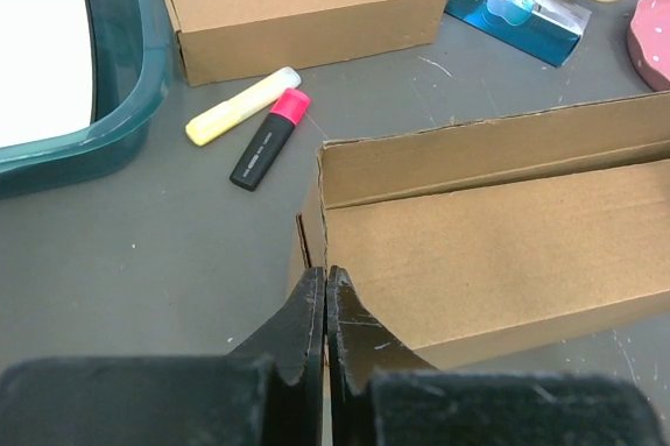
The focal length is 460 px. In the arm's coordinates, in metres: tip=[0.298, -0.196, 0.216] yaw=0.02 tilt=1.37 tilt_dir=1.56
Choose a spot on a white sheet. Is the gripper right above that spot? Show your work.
White sheet: pixel (19, 45)
Where the gripper would land: (296, 381)
Offset right in the picture ~ -0.239 m
Offset up in the picture ~ 0.250 m
Picture right, in the arm's axes = (cos(yaw), sin(yaw)) = (cos(0.02), sin(0.02)) = (1.000, 0.020)
Picture up, in the arm's axes = (-sin(yaw), cos(yaw)) = (-0.020, 1.000)
Move = offset right * picture right + offset up * picture up = -0.239 * (1.000, 0.020) + 0.250 * (-0.020, 1.000) = (-0.244, 0.245) m
New position = tip + move = (0.298, -0.196) + (-0.244, 0.245) = (0.054, 0.049) m
Length of the move = sqrt((-0.244)**2 + 0.245**2) = 0.346 m
Lined up (within 0.02 m)? 0.346 >= 0.02, so no
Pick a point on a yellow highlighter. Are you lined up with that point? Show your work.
Yellow highlighter: pixel (218, 120)
Where the gripper would land: (296, 381)
Offset right in the picture ~ -0.076 m
Offset up in the picture ~ 0.210 m
Picture right, in the arm's axes = (cos(yaw), sin(yaw)) = (cos(0.02), sin(0.02)) = (1.000, 0.020)
Picture up, in the arm's axes = (-sin(yaw), cos(yaw)) = (-0.020, 1.000)
Move = offset right * picture right + offset up * picture up = -0.076 * (1.000, 0.020) + 0.210 * (-0.020, 1.000) = (-0.080, 0.208) m
New position = tip + move = (0.298, -0.196) + (-0.080, 0.208) = (0.218, 0.012) m
Length of the move = sqrt((-0.080)**2 + 0.208**2) = 0.223 m
Lined up (within 0.02 m)? 0.223 >= 0.02, so no
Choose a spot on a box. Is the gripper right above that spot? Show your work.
Box: pixel (256, 7)
Where the gripper would land: (296, 381)
Offset right in the picture ~ -0.048 m
Offset up in the picture ~ 0.297 m
Picture right, in the arm's axes = (cos(yaw), sin(yaw)) = (cos(0.02), sin(0.02)) = (1.000, 0.020)
Picture up, in the arm's axes = (-sin(yaw), cos(yaw)) = (-0.020, 1.000)
Move = offset right * picture right + offset up * picture up = -0.048 * (1.000, 0.020) + 0.297 * (-0.020, 1.000) = (-0.054, 0.296) m
New position = tip + move = (0.298, -0.196) + (-0.054, 0.296) = (0.244, 0.100) m
Length of the move = sqrt((-0.054)**2 + 0.296**2) = 0.301 m
Lined up (within 0.02 m)? 0.301 >= 0.02, so no
